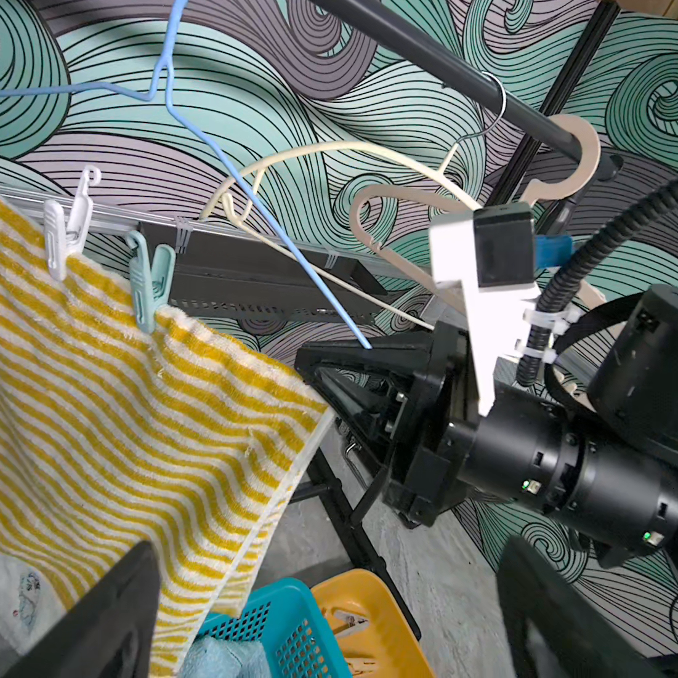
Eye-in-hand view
Nudging the mint-teal clothespin at column 149, row 276 sideways with fingers on its right side in the camera's view: away from the gripper or toward the gripper?

away from the gripper

Would the white clothespin at column 63, row 233 mostly fit inside a crop of the image's left half?

yes

Which direction of camera yaw, right or left, would take the cloth at column 117, row 438 farther from the middle of the image?

right

